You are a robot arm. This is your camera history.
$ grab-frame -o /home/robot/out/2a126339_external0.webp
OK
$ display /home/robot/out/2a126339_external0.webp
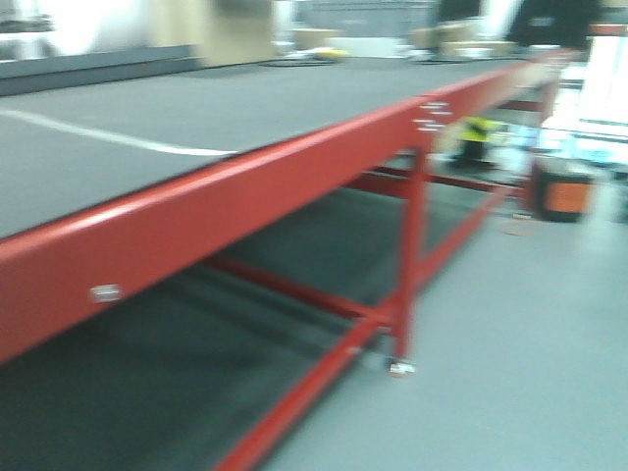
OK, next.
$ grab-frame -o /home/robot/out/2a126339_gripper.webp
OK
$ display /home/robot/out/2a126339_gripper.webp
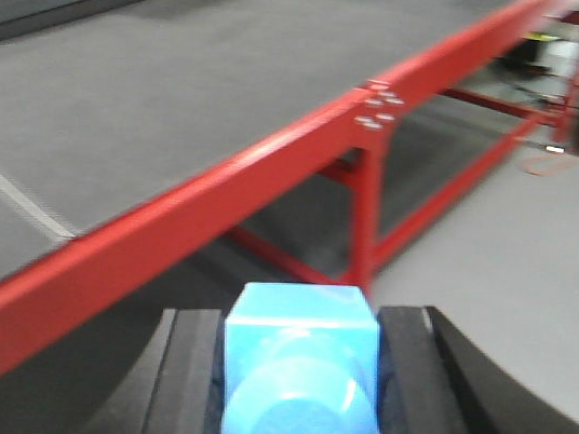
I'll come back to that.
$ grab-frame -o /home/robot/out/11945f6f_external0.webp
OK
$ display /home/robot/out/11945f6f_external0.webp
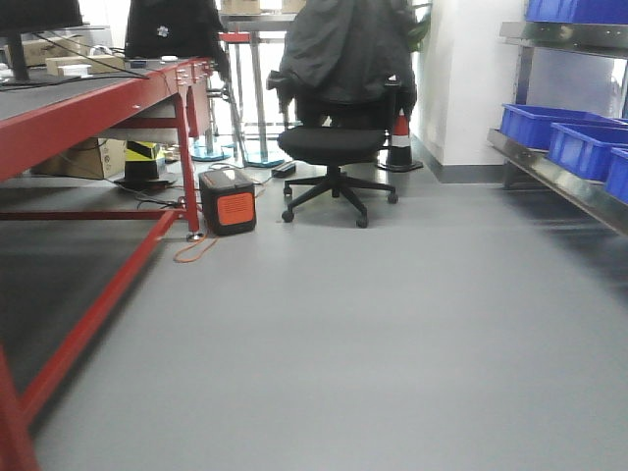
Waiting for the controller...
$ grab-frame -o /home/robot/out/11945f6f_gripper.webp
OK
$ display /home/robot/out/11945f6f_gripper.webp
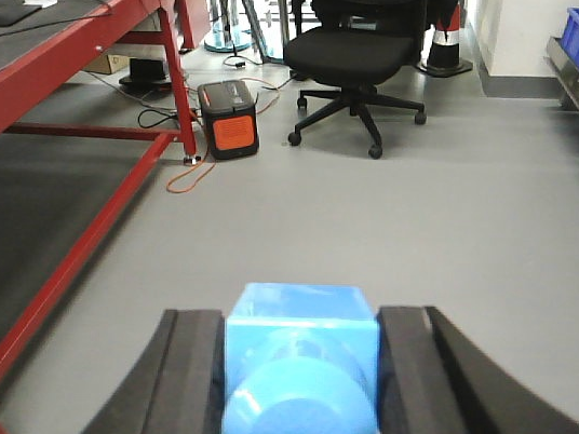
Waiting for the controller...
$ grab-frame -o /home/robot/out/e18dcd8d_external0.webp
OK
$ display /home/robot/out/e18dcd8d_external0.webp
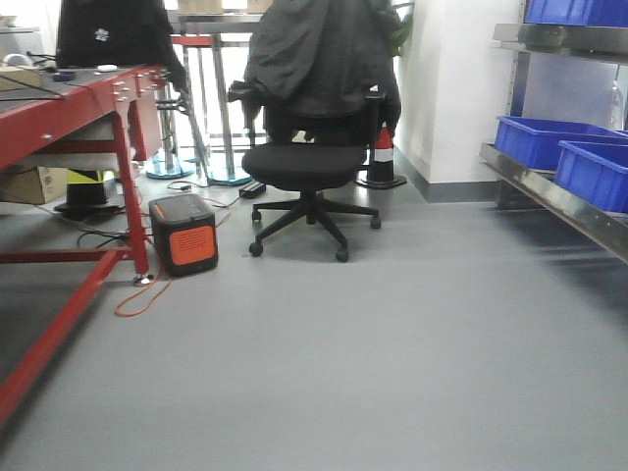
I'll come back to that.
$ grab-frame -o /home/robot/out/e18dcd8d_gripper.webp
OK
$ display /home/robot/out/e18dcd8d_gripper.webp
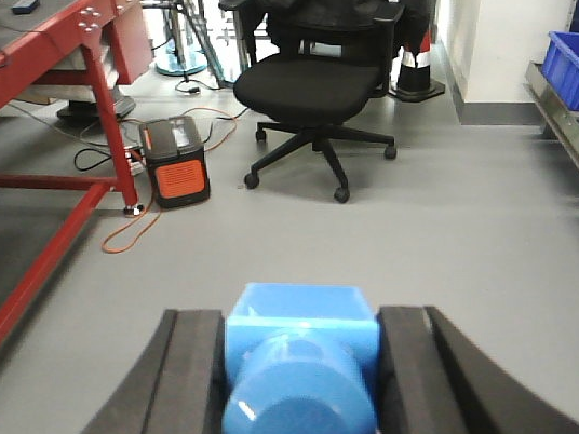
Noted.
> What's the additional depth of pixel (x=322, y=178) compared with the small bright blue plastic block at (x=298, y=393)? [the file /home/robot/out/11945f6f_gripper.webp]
2.09 m
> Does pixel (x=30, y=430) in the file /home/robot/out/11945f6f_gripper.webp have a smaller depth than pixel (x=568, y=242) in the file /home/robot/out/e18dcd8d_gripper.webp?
yes
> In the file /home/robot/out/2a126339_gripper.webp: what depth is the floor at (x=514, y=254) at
1.76 m
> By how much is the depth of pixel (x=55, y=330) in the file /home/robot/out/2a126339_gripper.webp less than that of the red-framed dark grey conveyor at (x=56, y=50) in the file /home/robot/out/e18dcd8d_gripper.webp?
0.80 m
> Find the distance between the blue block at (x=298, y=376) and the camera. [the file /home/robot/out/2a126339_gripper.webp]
0.10 m
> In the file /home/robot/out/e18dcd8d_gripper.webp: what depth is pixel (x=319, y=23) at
2.05 m
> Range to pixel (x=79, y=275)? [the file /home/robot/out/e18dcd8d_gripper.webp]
1.80 m
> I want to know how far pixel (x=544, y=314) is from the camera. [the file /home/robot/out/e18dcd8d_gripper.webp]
1.56 m
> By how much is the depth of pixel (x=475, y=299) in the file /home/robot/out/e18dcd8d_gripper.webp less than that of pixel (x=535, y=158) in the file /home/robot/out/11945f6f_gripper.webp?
0.60 m
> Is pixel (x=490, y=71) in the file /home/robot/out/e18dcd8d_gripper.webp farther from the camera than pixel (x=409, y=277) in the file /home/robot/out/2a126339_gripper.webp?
yes
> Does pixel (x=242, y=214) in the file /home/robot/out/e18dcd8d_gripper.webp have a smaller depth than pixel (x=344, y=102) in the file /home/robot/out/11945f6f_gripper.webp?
yes
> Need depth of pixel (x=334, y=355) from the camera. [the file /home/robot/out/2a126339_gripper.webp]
0.10 m
